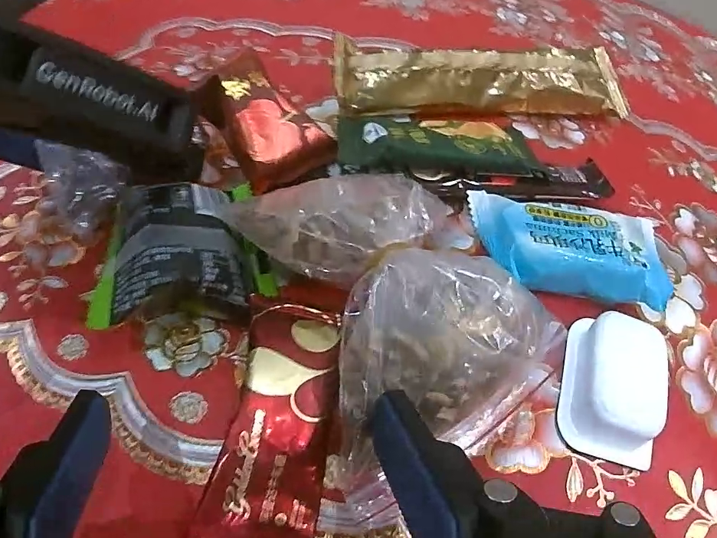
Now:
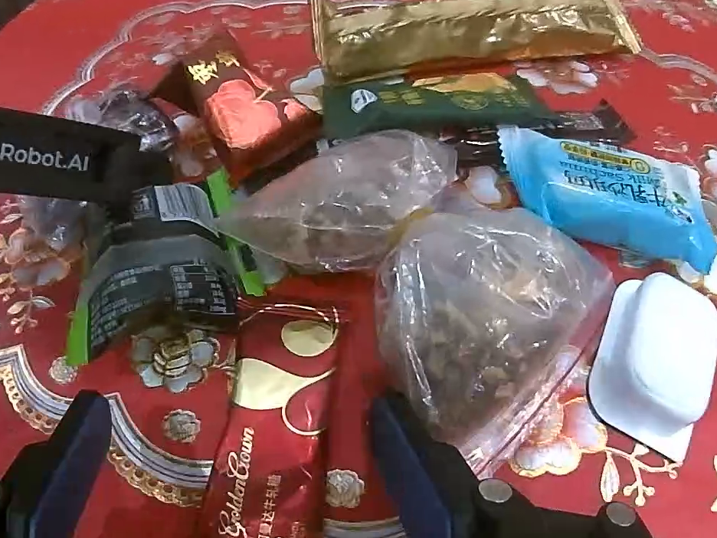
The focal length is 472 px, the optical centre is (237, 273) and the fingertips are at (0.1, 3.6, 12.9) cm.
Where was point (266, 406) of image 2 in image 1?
[275, 392]
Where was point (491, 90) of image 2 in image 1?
[489, 138]
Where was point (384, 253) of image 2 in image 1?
[361, 273]
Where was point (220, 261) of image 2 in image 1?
[240, 259]
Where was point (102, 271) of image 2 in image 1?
[135, 246]
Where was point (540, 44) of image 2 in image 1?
[536, 100]
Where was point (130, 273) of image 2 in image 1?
[165, 250]
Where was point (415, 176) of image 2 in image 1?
[403, 212]
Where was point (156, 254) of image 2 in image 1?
[189, 238]
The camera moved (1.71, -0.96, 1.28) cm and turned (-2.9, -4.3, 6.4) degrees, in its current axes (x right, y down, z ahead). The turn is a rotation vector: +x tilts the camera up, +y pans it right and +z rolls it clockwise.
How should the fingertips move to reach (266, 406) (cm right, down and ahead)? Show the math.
In image 1: (275, 392)
Lens distortion: small
With the camera's turn undone = (275, 392) rotated by (2.9, 4.3, -6.4) degrees = (322, 361)
Parallax in x = 322 - 266 = 56 px
Pixels from centre = 322 - 237 = 85 px
Depth = (focal length * move right - pixels from centre * move ahead) / parallax = (472 * 1.71 - 85 * 1.28) / 56 = (807.12 - 108.8) / 56 = 698.32 / 56 = 12.5 cm
Right of the camera = (x - centre x) * depth / focal length = (266 - 237) * 12.5 / 472 = 0.8 cm
Down from the camera = (y - centre y) * depth / focal length = (406 - 273) * 12.5 / 472 = 3.5 cm
Offset = (right, down, depth) - fingertips = (0.8, 3.5, 12.5) - (0.1, 3.6, 12.9) = (0.7, -0.1, -0.4) cm
Between the fingers? yes
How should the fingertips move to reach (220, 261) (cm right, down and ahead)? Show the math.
In image 1: (240, 259)
Lens distortion: small
With the camera's turn undone = (240, 259) rotated by (2.9, 4.3, -6.4) degrees = (273, 233)
Parallax in x = 273 - 220 = 53 px
Pixels from centre = 273 - 237 = 36 px
Depth = (focal length * move right - pixels from centre * move ahead) / parallax = (472 * 1.71 - 36 * 1.28) / 53 = (807.12 - 46.08) / 53 = 761.04 / 53 = 14.4 cm
Right of the camera = (x - centre x) * depth / focal length = (220 - 237) * 14.4 / 472 = -0.5 cm
Down from the camera = (y - centre y) * depth / focal length = (261 - 273) * 14.4 / 472 = -0.4 cm
Offset = (right, down, depth) - fingertips = (-0.5, -0.4, 14.4) - (0.1, 3.6, 12.9) = (-0.6, -4.0, 1.5) cm
Between the fingers? no
